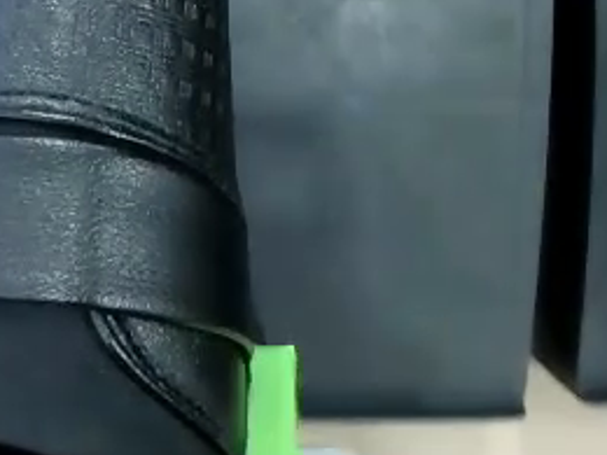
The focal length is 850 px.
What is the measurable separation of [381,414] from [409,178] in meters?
0.082

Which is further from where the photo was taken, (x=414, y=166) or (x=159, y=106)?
(x=414, y=166)

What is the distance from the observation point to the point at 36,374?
9.6 cm

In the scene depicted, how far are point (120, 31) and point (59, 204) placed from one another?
2.5 centimetres

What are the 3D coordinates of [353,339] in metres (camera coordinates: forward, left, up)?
(0.282, -0.017, -0.038)

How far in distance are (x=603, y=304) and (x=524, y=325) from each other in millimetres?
31

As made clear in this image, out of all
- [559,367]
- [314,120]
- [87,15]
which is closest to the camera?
[87,15]

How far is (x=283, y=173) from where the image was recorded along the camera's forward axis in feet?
0.895

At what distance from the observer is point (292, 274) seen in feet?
0.913

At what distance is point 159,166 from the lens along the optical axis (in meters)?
0.109

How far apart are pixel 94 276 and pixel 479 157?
0.194m

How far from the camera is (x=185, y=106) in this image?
113mm

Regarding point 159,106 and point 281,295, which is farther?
point 281,295

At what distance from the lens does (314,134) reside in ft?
0.888

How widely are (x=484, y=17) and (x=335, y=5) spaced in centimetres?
4.9

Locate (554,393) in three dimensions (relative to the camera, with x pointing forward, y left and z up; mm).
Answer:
(357, -110, -73)

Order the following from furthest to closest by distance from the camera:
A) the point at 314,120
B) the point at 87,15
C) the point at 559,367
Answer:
the point at 559,367 > the point at 314,120 > the point at 87,15

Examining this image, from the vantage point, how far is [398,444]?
352 millimetres

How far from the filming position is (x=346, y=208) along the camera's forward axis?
0.275 meters

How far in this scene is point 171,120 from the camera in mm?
111

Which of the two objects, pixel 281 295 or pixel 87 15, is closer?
pixel 87 15

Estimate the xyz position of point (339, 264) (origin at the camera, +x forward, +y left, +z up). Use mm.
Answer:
(278, -12, -12)
